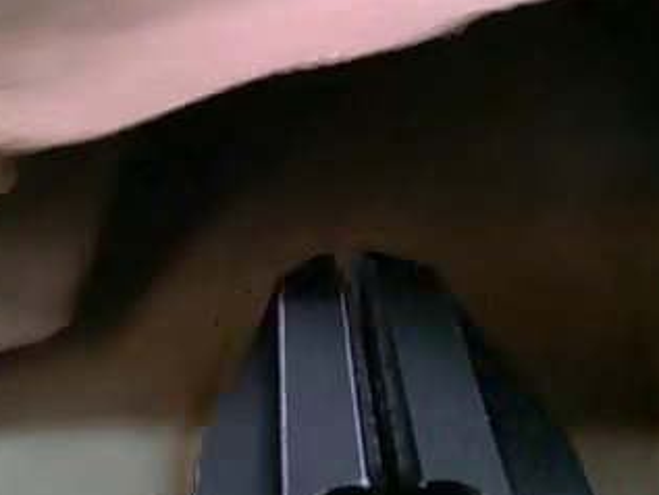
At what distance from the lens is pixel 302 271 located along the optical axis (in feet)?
0.277

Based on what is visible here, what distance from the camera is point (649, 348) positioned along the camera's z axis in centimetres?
11.4

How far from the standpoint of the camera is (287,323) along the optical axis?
76 millimetres

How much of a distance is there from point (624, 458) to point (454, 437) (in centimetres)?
5.1

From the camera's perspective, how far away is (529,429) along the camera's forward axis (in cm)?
6.9

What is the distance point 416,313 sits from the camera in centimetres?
7.8

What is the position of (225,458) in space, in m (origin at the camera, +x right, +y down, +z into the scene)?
(-0.008, 0.017, 0.065)

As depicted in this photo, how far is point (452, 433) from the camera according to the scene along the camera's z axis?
0.066m

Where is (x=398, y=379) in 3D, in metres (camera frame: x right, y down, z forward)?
(0.006, 0.011, 0.070)

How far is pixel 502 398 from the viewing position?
0.071 metres

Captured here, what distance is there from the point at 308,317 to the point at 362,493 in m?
0.019

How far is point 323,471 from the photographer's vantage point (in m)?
0.064

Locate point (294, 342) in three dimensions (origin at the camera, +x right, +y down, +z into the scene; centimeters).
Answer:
(-0.3, 0.8, 7.4)

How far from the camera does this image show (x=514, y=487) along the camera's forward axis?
0.208ft

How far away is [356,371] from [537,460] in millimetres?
16
